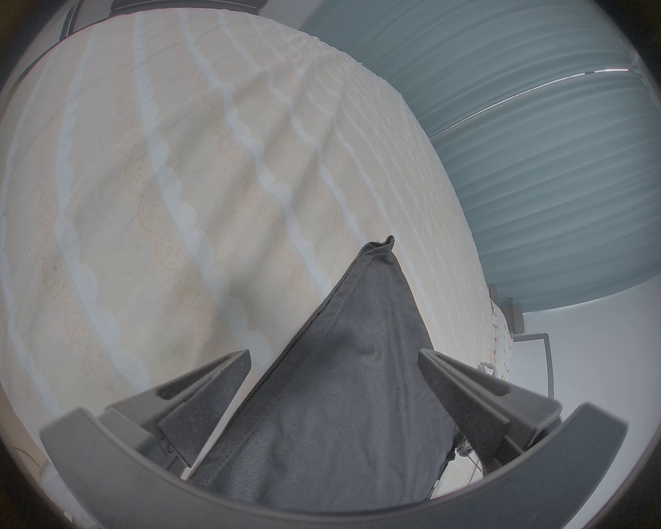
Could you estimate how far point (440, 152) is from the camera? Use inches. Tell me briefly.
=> Looks like 41.5 inches.
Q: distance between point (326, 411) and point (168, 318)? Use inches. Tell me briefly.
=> Approximately 5.4 inches.
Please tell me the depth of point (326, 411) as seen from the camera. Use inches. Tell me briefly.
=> Point (326, 411) sits about 5.0 inches away.
